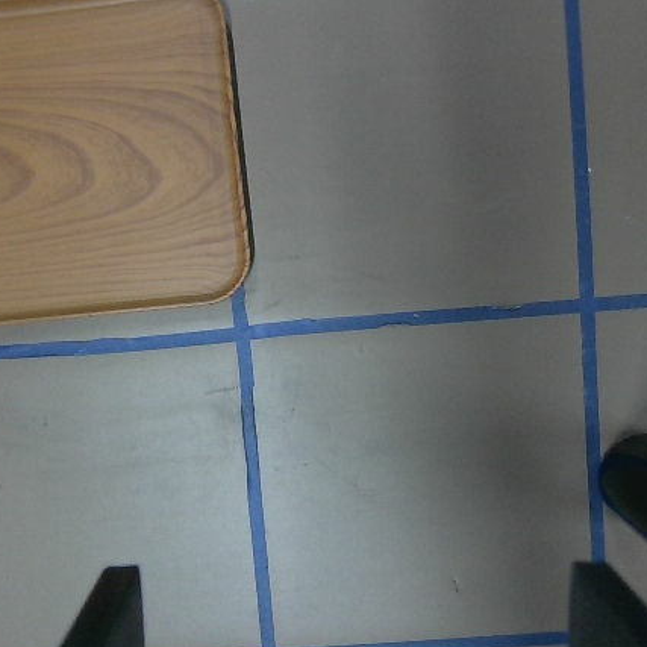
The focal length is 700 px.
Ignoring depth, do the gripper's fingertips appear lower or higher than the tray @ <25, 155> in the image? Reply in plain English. In the image, the gripper's fingertips appear lower than the tray @ <25, 155>.
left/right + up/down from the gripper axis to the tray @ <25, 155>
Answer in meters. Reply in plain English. The alignment correction needed for the tray @ <25, 155> in the tool frame is 0.203 meters left and 0.143 meters up.
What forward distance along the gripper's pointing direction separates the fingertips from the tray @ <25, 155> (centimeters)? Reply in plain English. Along the tool axis, the tray @ <25, 155> sits beyond the tool tip by 34.7 centimeters.
